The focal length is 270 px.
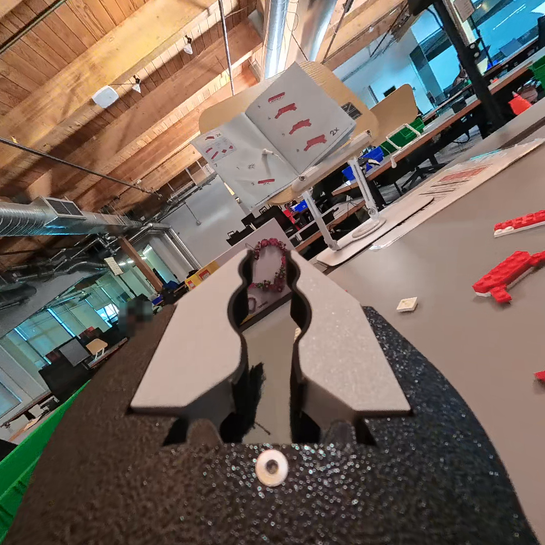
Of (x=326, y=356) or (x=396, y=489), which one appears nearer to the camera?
(x=396, y=489)

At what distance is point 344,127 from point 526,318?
0.418 m

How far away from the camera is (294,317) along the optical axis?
0.110 metres

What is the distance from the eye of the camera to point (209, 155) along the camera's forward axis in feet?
1.580

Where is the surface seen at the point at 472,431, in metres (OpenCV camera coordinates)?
(0.044, 0.035, 0.059)

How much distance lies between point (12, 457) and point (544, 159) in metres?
0.731

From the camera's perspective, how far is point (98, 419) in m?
0.059

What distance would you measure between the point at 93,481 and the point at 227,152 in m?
0.511

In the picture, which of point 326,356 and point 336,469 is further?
point 326,356

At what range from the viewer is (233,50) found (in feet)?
13.522

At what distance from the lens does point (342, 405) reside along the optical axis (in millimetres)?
64

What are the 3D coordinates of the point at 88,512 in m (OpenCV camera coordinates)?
(-0.030, 0.039, 0.043)

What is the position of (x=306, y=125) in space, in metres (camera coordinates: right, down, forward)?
(0.061, -0.265, 0.497)

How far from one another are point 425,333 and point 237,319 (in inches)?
7.10

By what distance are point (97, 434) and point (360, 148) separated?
0.613 metres

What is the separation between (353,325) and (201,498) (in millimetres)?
61

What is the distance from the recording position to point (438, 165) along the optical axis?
4078mm

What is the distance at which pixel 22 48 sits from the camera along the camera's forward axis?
2496 mm

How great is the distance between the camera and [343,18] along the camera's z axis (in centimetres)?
487.7

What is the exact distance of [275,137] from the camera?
0.510 meters
